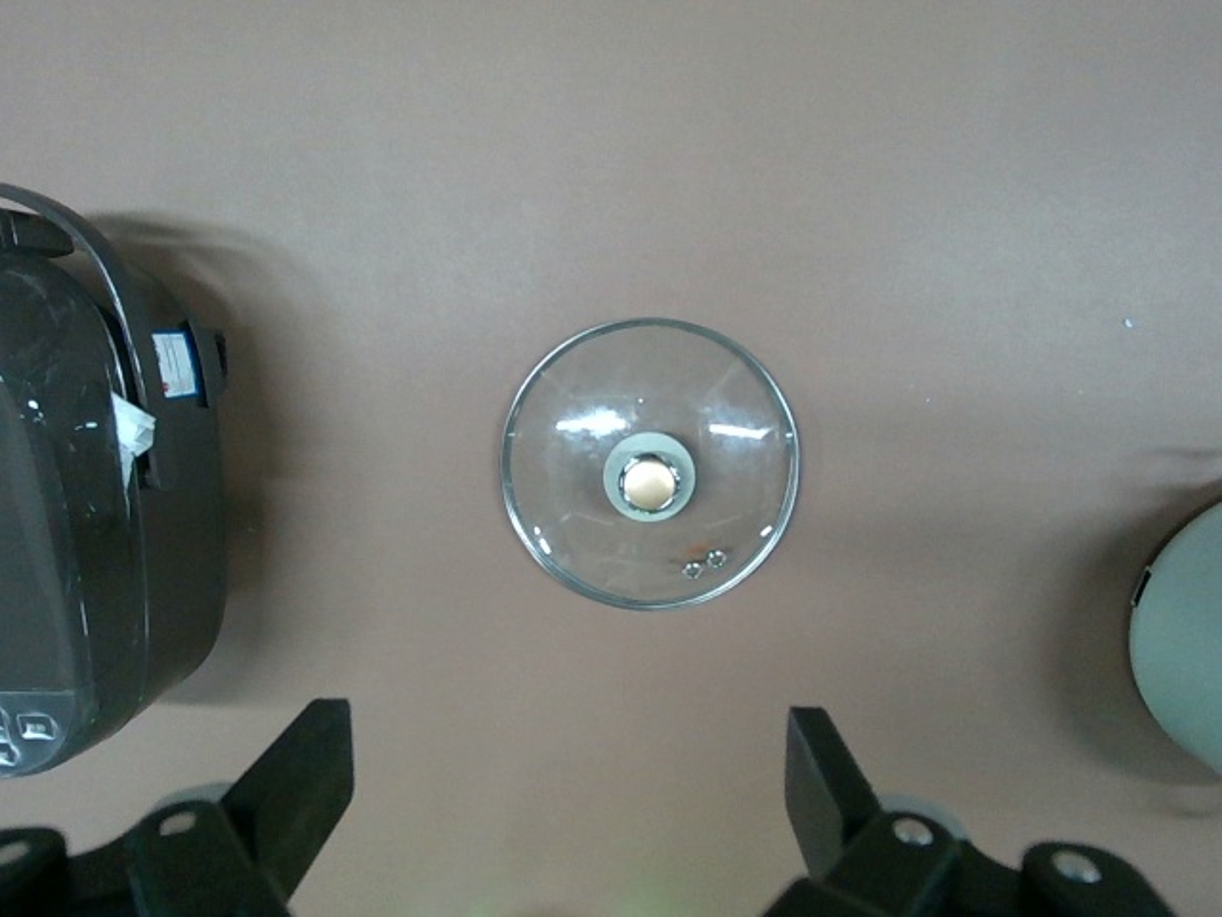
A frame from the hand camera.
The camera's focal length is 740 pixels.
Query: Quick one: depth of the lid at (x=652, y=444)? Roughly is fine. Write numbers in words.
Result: five hundred sixty millimetres
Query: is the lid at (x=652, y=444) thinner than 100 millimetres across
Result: no
